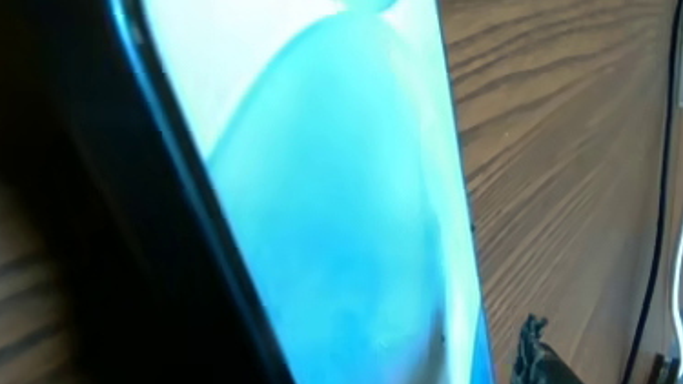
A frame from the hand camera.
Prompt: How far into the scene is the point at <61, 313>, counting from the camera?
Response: I'd say 64 millimetres.

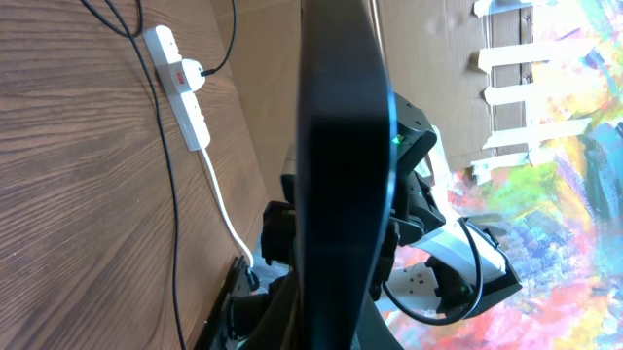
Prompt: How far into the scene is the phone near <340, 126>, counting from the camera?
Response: I'd say 40 millimetres.

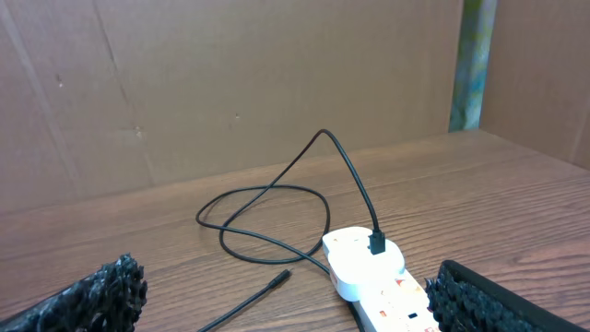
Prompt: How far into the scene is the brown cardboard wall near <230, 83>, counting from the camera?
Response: I'd say 564 millimetres.

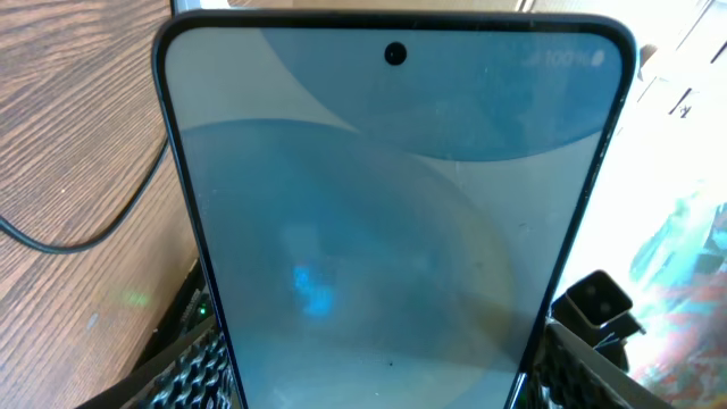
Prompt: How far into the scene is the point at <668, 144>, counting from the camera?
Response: I'd say 850 millimetres.

